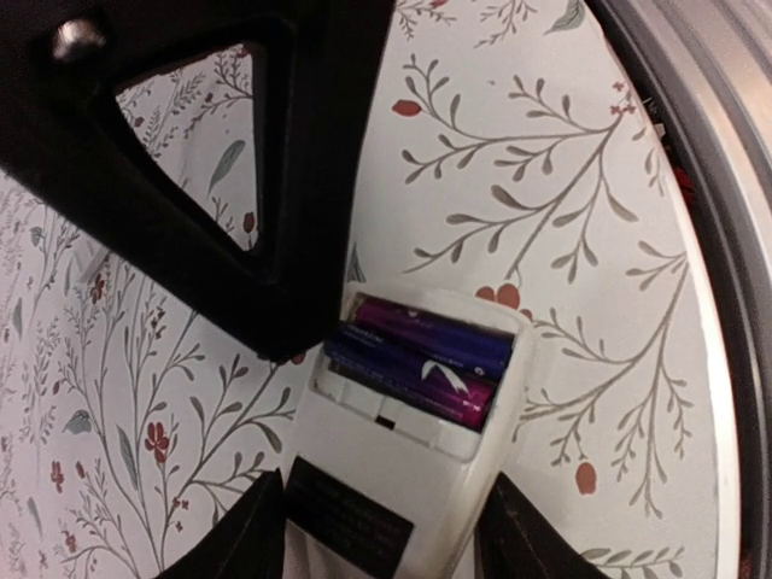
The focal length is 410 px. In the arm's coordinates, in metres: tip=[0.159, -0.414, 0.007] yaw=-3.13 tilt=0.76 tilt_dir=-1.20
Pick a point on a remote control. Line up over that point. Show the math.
Remote control: pixel (389, 477)
Spot straight below the gripper: (383, 492)
Error right in the picture ≈ 0.005 m
Error up in the picture ≈ 0.007 m
Picture right, in the arm's axes = (cos(yaw), sin(yaw)) = (cos(-3.13), sin(-3.13)) = (-1.000, -0.012)
Picture up, in the arm's axes = (-sin(yaw), cos(yaw)) = (0.012, -1.000)
Move = error right · picture right + error up · picture up = 0.005 · (-1.000, -0.012) + 0.007 · (0.012, -1.000) = (-0.005, -0.007) m
Target = tip + move = (0.159, -0.414) + (-0.005, -0.007) = (0.154, -0.421) m
Distance to move = √((-0.005)² + (-0.007)²) = 0.009 m
Lined up already (within 0.02 m)? 0.009 < 0.02, so yes
